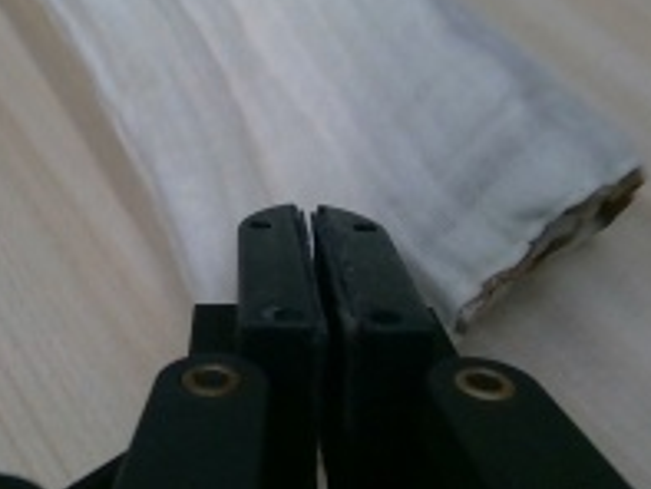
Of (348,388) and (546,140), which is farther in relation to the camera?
(546,140)

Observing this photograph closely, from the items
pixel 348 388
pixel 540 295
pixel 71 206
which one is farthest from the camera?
pixel 71 206

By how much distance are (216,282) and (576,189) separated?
0.172 ft

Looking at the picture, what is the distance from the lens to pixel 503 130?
11.8 cm

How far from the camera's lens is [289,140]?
12.7cm

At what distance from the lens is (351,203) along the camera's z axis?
0.382 feet

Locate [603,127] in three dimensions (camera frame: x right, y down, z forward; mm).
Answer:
(42, -18, 116)

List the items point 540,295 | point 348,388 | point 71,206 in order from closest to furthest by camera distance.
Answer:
1. point 348,388
2. point 540,295
3. point 71,206

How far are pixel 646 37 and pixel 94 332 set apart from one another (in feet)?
0.395

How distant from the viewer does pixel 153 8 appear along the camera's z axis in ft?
0.495

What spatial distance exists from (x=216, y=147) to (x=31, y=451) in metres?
0.061

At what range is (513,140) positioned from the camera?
11.5cm

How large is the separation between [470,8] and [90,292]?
87 mm

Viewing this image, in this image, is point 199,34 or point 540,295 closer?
point 540,295

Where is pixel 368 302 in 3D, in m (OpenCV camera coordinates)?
(0.004, 0.006, 0.079)

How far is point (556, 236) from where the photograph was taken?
105mm

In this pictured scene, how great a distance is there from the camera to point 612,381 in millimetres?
122

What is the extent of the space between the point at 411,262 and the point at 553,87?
0.137ft

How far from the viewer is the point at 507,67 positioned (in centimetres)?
12.7

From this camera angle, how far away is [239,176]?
0.403ft

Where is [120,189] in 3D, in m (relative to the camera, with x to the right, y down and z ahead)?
(-0.039, -0.010, 0.132)

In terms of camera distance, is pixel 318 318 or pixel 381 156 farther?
pixel 381 156
